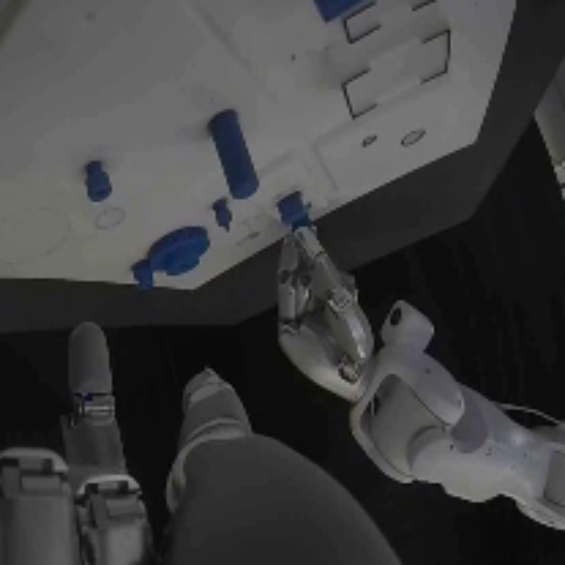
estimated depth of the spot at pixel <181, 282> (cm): 46.3
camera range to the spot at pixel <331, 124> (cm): 28.1
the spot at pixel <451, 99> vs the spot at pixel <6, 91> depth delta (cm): 18.1
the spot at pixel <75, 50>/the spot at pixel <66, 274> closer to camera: spot at pixel <75, 50>
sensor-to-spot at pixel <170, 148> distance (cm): 20.4
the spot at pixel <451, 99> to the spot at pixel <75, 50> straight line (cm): 27.7
